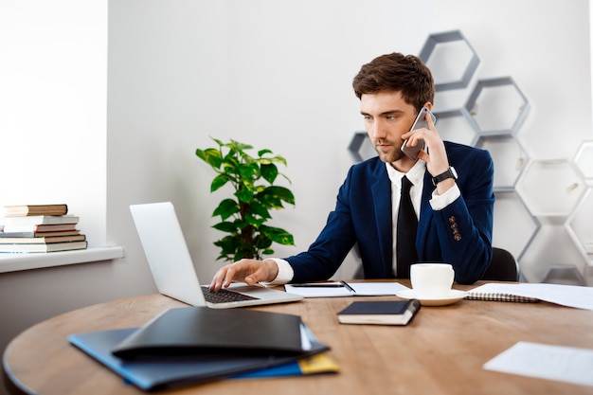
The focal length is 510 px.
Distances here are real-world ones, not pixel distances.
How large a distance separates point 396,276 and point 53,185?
4.73ft

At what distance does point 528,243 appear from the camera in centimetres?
263

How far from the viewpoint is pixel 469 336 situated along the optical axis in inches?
32.5

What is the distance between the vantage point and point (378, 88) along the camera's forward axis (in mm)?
1891

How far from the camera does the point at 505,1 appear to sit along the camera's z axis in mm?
2777

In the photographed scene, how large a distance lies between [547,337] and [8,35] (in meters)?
2.34

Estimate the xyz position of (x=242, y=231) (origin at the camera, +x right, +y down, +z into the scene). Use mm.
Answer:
(-278, 177, 2645)

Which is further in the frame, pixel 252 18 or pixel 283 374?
pixel 252 18

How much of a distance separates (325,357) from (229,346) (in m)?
0.13

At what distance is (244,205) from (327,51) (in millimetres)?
1157

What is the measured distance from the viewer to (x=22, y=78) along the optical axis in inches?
85.8

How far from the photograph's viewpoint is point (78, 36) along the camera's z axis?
2094mm

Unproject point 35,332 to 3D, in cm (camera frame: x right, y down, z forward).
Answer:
(-47, 24, 91)

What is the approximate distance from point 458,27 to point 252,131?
135cm

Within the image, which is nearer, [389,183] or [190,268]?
[190,268]

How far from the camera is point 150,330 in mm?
718

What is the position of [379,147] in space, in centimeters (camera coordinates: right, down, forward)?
(31, -19, 191)

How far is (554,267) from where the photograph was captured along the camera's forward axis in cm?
256

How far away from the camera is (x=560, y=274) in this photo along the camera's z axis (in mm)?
2605

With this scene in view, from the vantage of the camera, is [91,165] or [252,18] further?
[252,18]

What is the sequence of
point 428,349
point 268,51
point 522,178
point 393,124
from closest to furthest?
point 428,349, point 393,124, point 522,178, point 268,51

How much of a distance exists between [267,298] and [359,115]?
209 centimetres

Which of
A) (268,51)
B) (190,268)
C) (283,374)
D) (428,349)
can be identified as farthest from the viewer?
(268,51)
